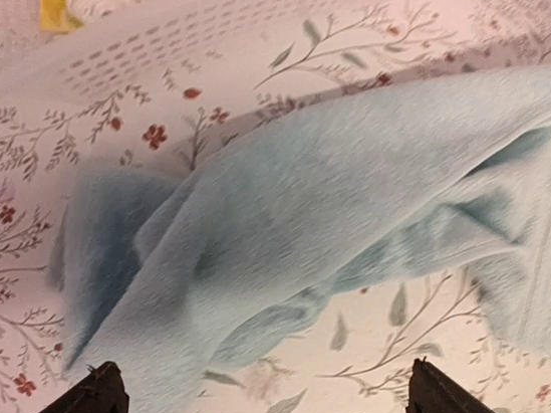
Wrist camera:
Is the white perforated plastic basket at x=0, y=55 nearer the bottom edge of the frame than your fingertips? no
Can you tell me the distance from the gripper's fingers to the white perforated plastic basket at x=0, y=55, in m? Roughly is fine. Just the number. 0.33
